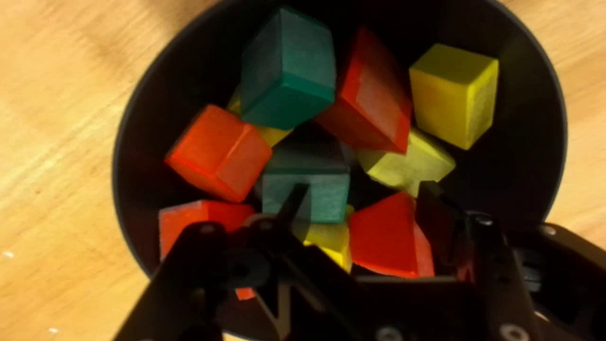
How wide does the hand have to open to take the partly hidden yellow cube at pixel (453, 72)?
3.5 cm.
